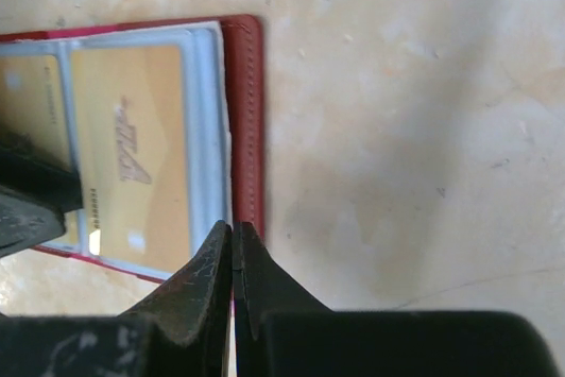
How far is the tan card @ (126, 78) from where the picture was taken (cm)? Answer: 17.1 centimeters
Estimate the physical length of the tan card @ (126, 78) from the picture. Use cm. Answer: 8.5 centimeters
